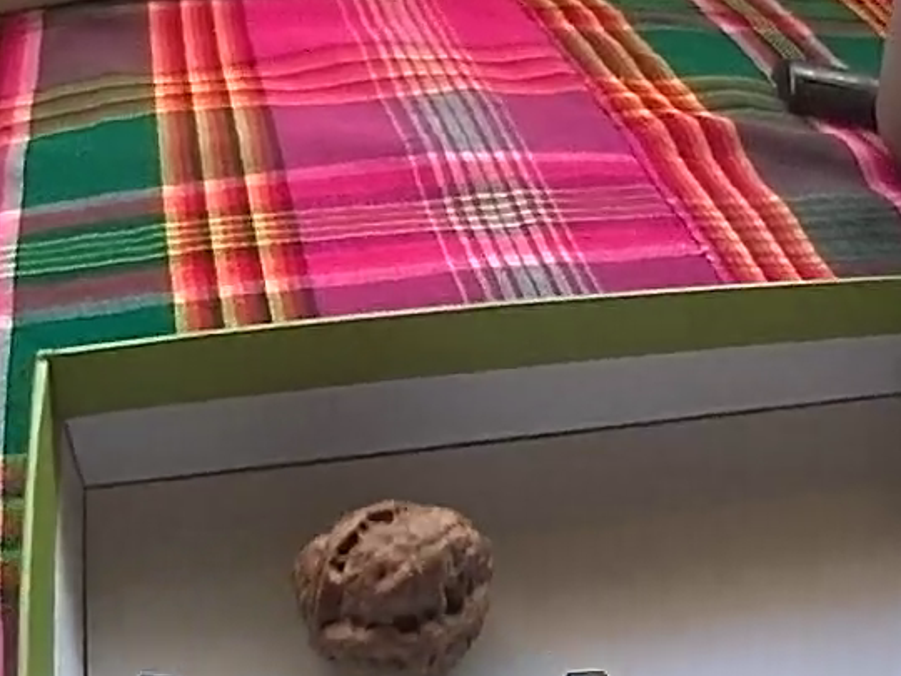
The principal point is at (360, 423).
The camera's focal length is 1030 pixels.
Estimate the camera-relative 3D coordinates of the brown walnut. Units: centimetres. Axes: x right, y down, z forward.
(0.5, 2.1, 14.6)
